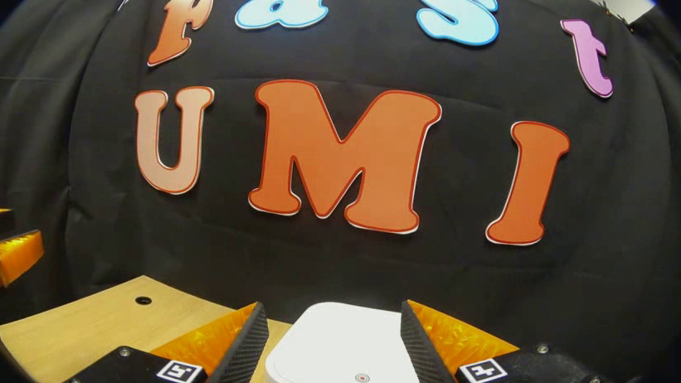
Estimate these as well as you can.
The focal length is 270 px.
I wonder if point [162, 244] is further away from the camera than point [399, 114]. Reply YES or NO.
YES.
I wonder if point [345, 331] is further away from the camera than point [242, 30]. Reply YES or NO.
NO.
does point [347, 92] sit further than 1200 millimeters away from the lens
Reply YES or NO.
NO.
